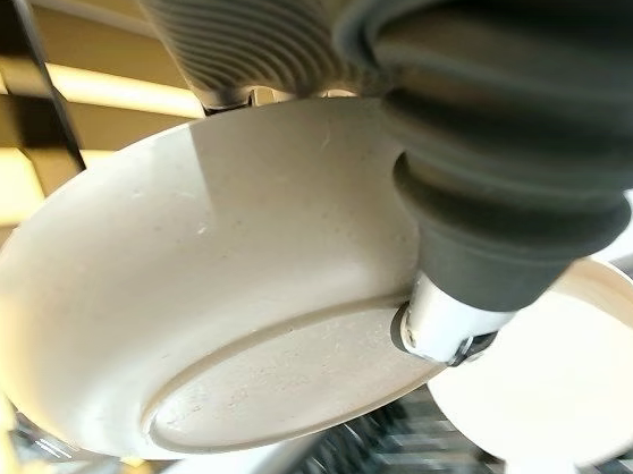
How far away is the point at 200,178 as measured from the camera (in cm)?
7.8

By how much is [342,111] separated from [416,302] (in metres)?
0.051

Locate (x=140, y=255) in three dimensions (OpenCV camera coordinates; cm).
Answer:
(-3.8, 0.4, 7.9)

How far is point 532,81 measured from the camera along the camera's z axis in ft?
0.150

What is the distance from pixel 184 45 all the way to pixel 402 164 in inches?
2.12

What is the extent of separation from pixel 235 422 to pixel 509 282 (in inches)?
5.55

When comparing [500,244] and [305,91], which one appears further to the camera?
[305,91]

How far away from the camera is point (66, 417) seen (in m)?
0.104

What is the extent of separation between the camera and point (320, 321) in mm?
86

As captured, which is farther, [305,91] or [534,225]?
[305,91]

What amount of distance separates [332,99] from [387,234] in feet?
0.110

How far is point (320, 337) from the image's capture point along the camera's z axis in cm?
10.6

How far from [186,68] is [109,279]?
5.4 centimetres

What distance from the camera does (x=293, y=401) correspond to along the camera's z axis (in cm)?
16.3

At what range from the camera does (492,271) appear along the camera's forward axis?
0.072 meters

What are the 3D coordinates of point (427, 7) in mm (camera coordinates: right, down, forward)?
(15, -31, 49)

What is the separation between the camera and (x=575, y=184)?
0.052 metres

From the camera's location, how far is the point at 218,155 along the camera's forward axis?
7.8 centimetres

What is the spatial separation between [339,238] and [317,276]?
0.010 m

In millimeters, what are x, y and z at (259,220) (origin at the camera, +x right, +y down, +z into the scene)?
(-13, -4, 79)
